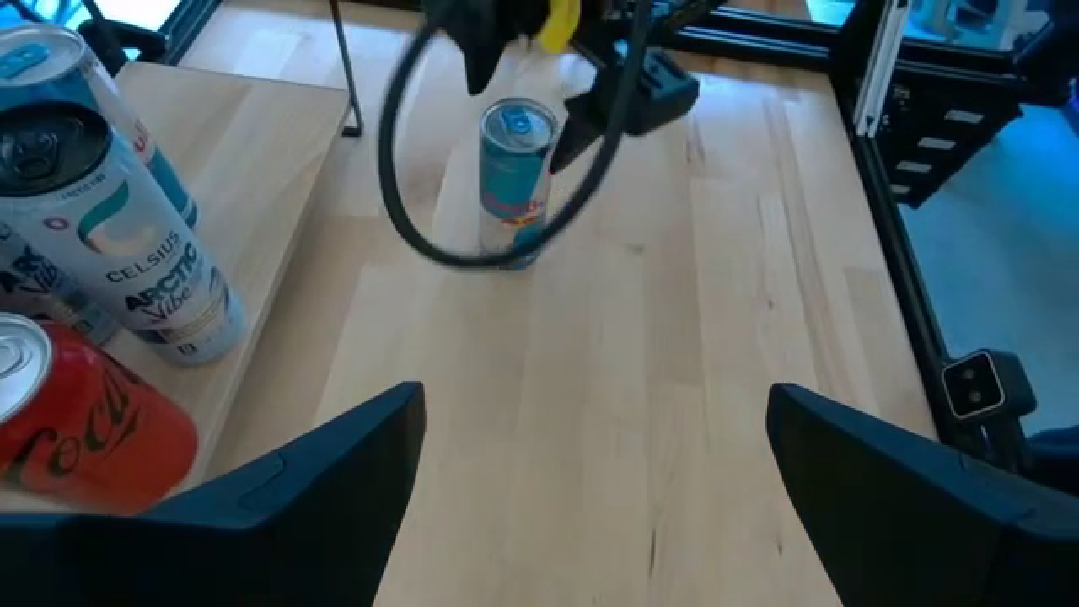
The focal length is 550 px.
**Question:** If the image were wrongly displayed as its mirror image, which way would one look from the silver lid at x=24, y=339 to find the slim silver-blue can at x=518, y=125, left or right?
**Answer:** left

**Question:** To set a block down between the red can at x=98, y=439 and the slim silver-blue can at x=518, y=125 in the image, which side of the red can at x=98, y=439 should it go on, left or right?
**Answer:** right

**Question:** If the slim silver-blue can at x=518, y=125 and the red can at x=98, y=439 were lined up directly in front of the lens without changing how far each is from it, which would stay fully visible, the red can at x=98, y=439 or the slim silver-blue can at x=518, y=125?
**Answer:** the red can

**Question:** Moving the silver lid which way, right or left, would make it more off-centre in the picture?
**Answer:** left

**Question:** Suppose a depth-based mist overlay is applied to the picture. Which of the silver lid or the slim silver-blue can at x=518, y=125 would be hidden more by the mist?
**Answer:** the slim silver-blue can

